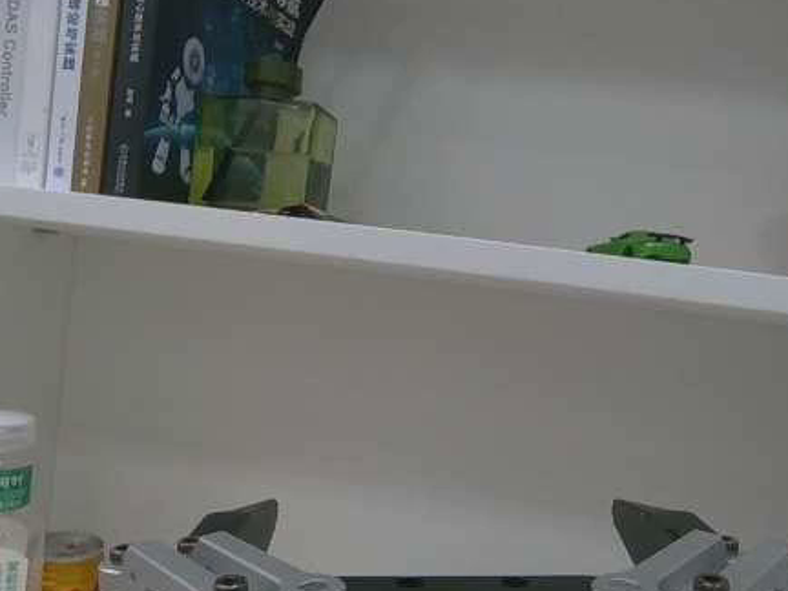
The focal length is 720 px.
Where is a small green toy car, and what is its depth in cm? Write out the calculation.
Location: (639, 243)
Endpoints: (609, 240), (690, 250)
Size in the image = sqrt((690 - 609)**2 + (250 - 240)**2) = 82 px
True size ~ 4.9 cm
Depth = focal length * true size / size in the image = 720 * 4.9 / 82 = 43.0 cm
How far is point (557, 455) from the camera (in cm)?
60.4
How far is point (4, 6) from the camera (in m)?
0.463
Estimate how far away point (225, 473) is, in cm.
64.5
